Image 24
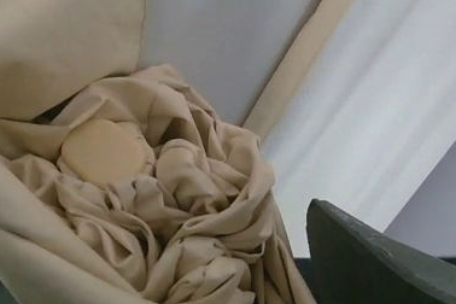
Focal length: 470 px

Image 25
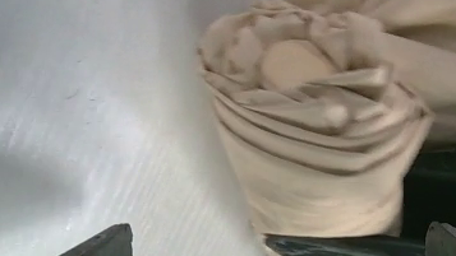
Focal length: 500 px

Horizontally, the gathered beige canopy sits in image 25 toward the right.
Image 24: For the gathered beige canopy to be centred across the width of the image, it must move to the right.
